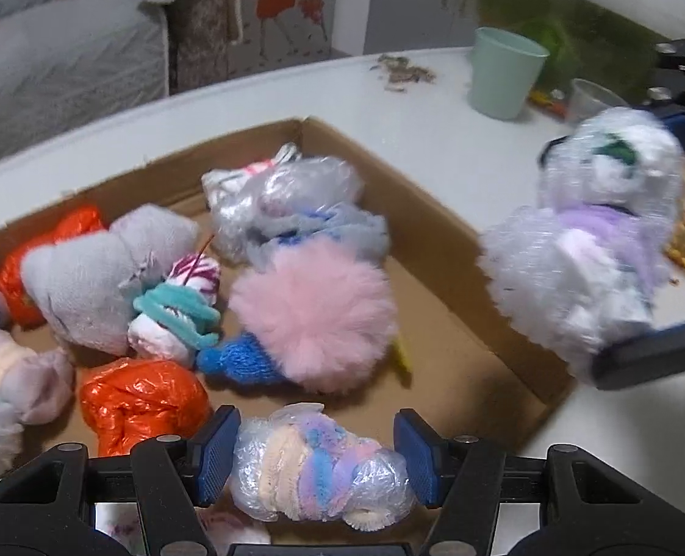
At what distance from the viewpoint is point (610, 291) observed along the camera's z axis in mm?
80

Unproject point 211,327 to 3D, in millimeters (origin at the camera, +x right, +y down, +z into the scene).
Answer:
(-57, 21, 194)

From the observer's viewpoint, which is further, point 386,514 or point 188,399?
point 188,399

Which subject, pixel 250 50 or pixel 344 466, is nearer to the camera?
pixel 344 466

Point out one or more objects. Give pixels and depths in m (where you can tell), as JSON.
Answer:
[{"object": "green cup", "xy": [505, 72], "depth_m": 0.393}, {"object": "shallow cardboard box", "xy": [481, 328], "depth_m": 0.225}, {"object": "pink pompom", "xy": [316, 316], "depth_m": 0.170}, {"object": "small clear cup", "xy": [591, 96]}, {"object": "white table", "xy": [658, 480], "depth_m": 0.181}, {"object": "fish tank", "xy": [585, 5], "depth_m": 0.364}]

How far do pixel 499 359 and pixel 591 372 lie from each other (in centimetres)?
13.4

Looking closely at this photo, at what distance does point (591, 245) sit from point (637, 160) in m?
0.025

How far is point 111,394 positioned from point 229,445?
0.056 m

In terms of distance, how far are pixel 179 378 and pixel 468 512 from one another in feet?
0.402

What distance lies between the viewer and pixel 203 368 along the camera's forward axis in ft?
0.590

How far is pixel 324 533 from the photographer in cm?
15.8

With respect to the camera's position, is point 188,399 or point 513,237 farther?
point 188,399

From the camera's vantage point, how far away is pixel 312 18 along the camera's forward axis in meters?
1.414

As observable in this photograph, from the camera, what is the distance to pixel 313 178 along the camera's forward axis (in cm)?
23.6

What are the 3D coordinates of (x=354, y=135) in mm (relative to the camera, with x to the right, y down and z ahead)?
(11, -118, 365)

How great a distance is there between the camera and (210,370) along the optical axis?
18.0 cm

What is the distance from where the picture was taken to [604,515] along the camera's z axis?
6.0 centimetres

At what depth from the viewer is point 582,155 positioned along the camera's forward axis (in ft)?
0.300
